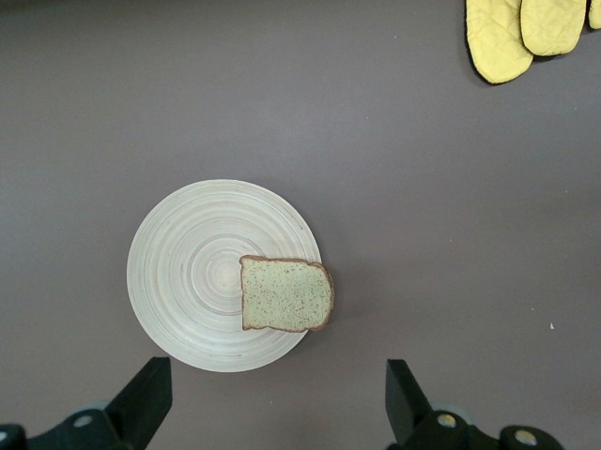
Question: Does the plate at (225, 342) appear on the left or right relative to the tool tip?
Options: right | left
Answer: left

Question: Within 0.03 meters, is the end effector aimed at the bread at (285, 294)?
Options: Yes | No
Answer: No

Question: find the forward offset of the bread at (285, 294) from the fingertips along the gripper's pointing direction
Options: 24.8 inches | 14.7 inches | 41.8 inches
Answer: 14.7 inches

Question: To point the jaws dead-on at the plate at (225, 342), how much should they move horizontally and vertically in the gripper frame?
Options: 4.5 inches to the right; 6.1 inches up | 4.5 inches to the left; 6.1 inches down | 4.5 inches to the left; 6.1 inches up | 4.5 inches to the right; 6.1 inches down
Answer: 4.5 inches to the left; 6.1 inches down

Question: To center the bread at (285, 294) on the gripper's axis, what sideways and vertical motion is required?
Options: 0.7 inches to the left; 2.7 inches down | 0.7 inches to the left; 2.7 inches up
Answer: 0.7 inches to the left; 2.7 inches down

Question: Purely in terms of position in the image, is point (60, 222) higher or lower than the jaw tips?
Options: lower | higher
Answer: higher

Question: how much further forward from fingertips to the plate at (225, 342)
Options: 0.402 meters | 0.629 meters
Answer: 0.402 meters

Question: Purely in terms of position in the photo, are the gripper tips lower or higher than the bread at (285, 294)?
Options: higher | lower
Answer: lower

